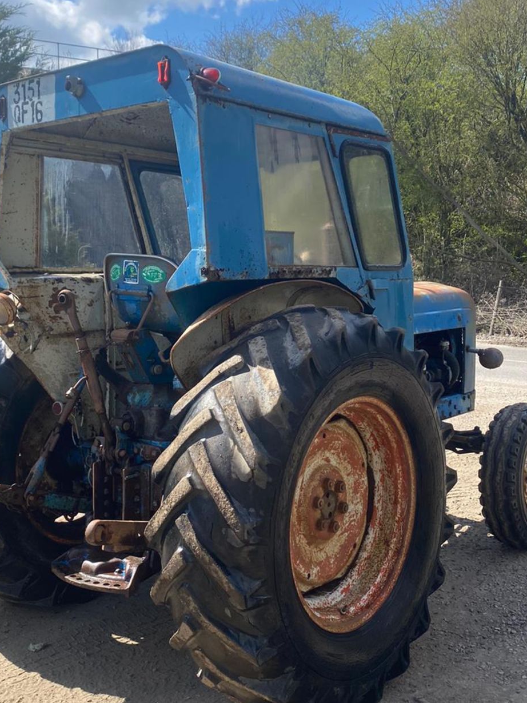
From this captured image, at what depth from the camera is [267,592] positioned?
2411mm

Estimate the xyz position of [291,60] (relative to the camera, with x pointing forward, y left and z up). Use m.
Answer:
(25.75, -0.96, 10.11)

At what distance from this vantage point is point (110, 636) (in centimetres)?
352

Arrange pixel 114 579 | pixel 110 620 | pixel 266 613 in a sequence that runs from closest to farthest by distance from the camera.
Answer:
pixel 266 613, pixel 114 579, pixel 110 620

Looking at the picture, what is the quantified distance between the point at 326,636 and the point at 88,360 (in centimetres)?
137

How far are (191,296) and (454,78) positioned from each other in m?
20.6

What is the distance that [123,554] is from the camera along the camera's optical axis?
304 centimetres

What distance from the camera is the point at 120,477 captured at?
3.13 m

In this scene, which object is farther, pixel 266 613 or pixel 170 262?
pixel 170 262

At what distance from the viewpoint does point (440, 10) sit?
21432 millimetres

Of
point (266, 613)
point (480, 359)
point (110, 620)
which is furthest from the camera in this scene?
point (480, 359)

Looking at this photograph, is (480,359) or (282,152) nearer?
(282,152)

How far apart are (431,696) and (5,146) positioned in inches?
116

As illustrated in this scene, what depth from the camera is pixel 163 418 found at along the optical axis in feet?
10.8

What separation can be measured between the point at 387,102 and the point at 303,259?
2069cm

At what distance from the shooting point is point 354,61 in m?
23.5

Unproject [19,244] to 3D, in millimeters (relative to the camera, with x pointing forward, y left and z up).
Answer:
(3612, 1191, 520)

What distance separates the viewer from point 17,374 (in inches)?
137

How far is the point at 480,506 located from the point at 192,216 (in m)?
3.41

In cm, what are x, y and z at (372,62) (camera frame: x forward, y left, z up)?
(2282, -333, 888)

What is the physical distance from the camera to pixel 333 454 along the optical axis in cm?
301

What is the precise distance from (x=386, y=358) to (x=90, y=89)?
160cm

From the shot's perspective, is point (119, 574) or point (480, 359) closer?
point (119, 574)
